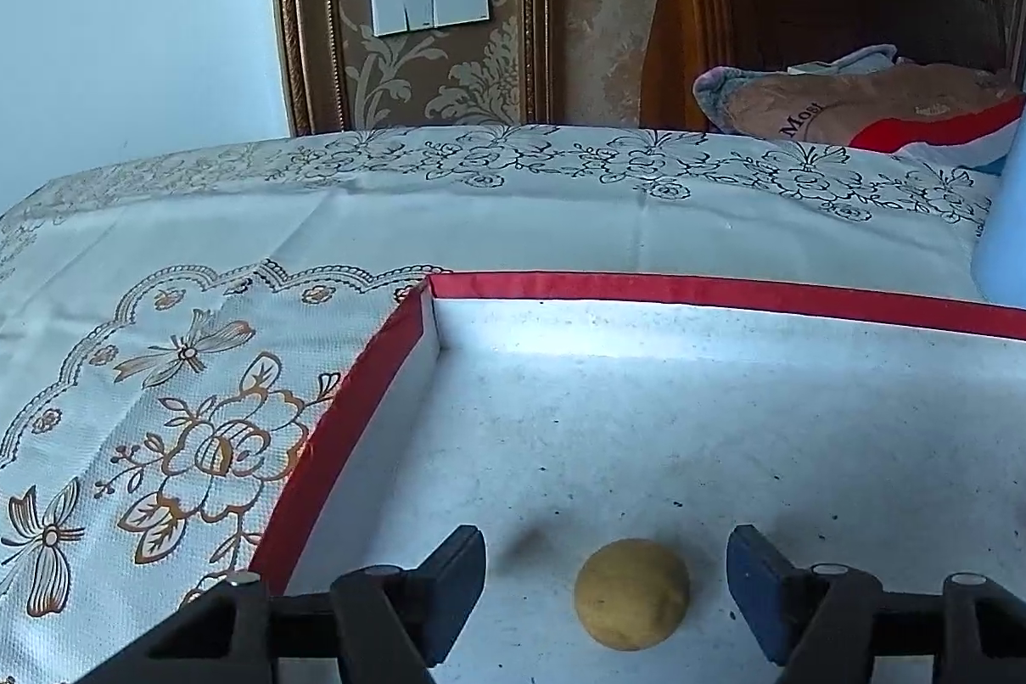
Prompt: What distance separates the small tan round fruit at (635, 582) from the camera (cm)? Answer in JSON.
Response: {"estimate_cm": 14.6}

Prompt: I'm curious how wide the small tan round fruit at (635, 582) is. (in cm) Answer in JSON.
Response: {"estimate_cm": 2.8}

